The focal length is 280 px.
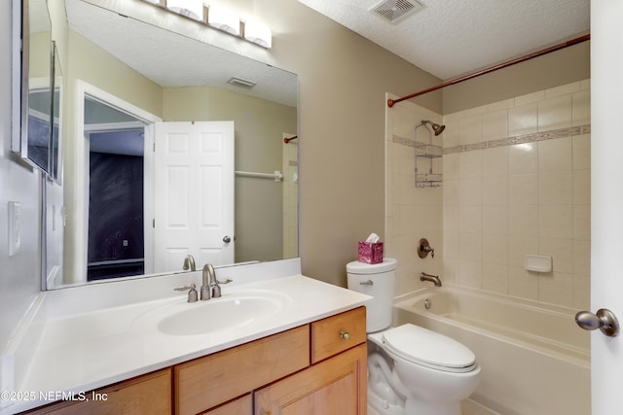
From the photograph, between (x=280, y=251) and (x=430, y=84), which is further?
(x=430, y=84)

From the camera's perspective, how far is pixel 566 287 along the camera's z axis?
1.99m

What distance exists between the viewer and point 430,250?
2.37 metres

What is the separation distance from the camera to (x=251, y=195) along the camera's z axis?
57.6 inches

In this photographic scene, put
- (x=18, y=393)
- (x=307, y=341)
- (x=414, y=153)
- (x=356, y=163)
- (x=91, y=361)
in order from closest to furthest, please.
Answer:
(x=18, y=393) < (x=91, y=361) < (x=307, y=341) < (x=356, y=163) < (x=414, y=153)

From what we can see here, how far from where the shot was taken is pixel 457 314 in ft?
7.97

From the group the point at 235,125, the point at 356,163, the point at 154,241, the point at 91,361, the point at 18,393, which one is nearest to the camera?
the point at 18,393

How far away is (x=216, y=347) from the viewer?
2.45 feet

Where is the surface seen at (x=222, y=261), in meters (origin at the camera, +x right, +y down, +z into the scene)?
(-0.42, 0.26, 1.33)

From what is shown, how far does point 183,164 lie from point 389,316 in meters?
1.43

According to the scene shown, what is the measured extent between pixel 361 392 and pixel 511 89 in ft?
8.05

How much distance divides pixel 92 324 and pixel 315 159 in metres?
1.24

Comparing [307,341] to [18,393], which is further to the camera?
[307,341]

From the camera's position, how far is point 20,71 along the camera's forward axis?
623 millimetres

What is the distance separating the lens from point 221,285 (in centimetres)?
129

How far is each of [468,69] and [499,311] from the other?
6.56ft

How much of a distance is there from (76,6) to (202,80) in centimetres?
47

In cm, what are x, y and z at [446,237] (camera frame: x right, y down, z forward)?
(124, 28, 262)

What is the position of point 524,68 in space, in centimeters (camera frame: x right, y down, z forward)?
(165, -108, 220)

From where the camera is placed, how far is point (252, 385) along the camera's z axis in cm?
82

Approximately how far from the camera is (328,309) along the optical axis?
102 centimetres

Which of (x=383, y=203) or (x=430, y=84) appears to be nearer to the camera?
(x=383, y=203)

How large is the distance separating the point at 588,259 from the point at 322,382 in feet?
6.76
